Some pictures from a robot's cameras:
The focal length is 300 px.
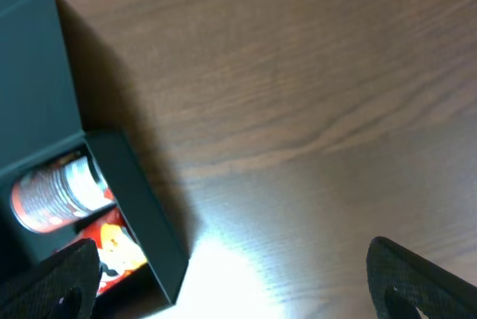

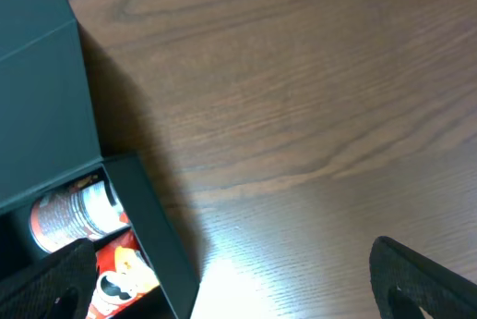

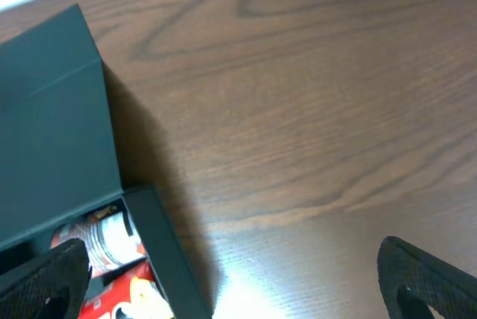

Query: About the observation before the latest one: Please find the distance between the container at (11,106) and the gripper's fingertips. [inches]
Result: 13.4 in.
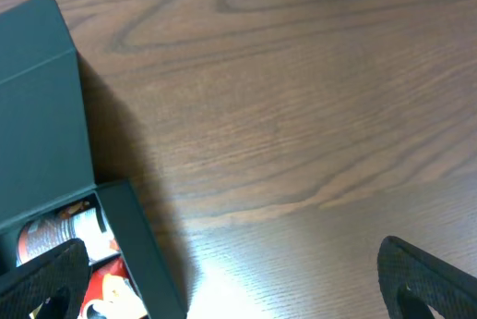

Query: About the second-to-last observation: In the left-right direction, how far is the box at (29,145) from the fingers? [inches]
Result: 9.2 in left.
